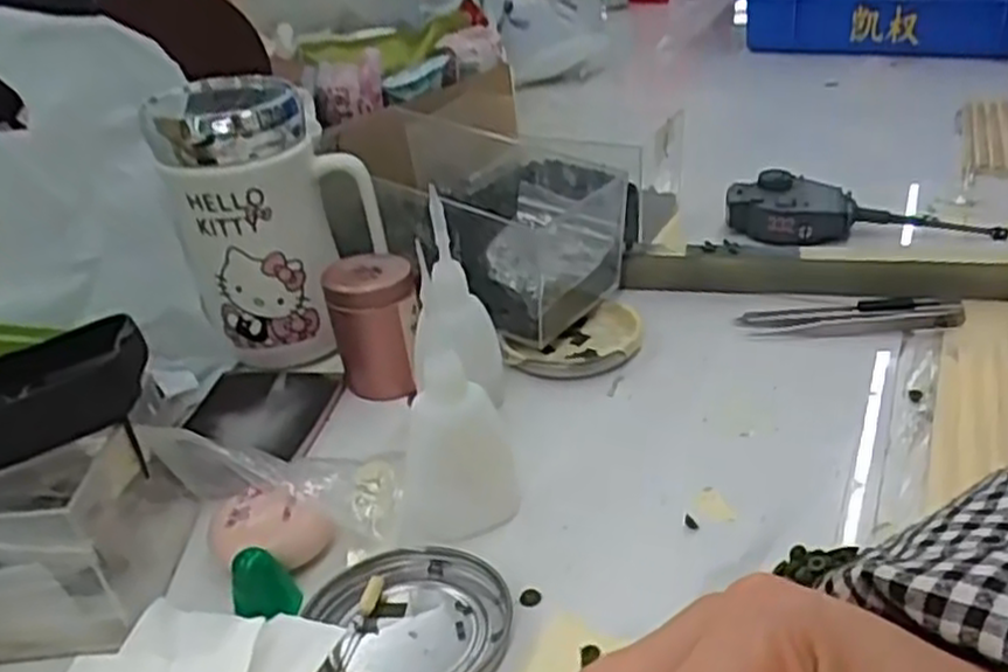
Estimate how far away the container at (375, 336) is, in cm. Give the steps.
Opposite edges: (367, 253), (374, 400)
Physical size ≈ 7.7 cm
Size in pixels = sqrt((374 - 367)^2 + (400 - 253)^2) = 147 px
Focal length ≈ 870 px
Distance = focal length * physical size / size in pixels = 870 * 7.7 / 147 = 45.6 cm
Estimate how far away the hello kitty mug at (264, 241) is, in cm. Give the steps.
Opposite edges: (217, 77), (314, 362)
Physical size ≈ 16.3 cm
Size in pixels = sqrt((314 - 217)^2 + (362 - 77)^2) = 301 px
Distance = focal length * physical size / size in pixels = 870 * 16.3 / 301 = 47.1 cm
